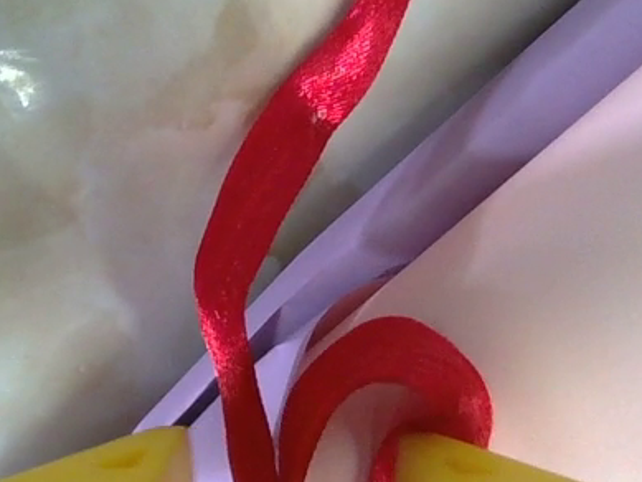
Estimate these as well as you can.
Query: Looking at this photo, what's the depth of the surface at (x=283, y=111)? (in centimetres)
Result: Approximately 10.3 cm.
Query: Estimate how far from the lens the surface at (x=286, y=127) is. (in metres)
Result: It's roughly 0.102 m from the lens.
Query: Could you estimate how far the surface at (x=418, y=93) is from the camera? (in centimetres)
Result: Depth: 12.8 cm.
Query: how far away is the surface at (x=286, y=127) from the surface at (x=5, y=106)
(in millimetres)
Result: 41 mm or so.
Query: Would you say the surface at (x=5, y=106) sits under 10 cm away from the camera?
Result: Yep
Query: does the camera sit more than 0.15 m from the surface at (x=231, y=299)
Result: Nope
